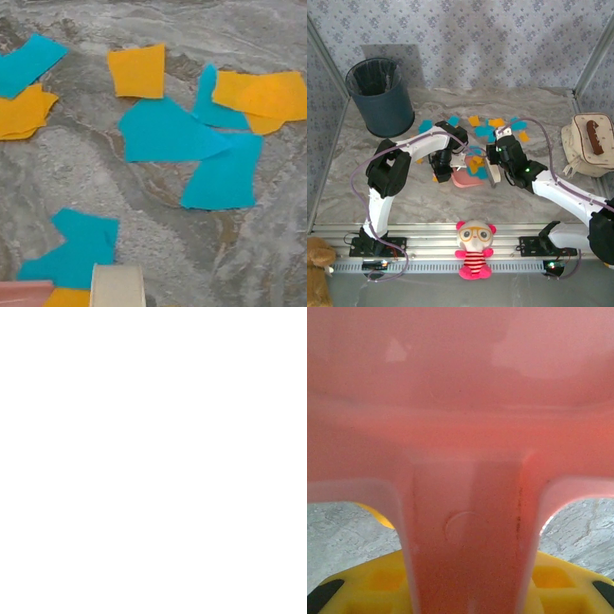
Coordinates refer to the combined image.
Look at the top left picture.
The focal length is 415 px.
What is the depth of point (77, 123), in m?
0.332
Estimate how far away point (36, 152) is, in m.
0.321
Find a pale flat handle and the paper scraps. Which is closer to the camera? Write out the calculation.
Pale flat handle: pixel (118, 304), depth ≈ 10.0 cm
Paper scraps: pixel (167, 129), depth ≈ 31.7 cm
Depths: 10.0 < 31.7
Closer: pale flat handle
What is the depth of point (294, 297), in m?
0.244
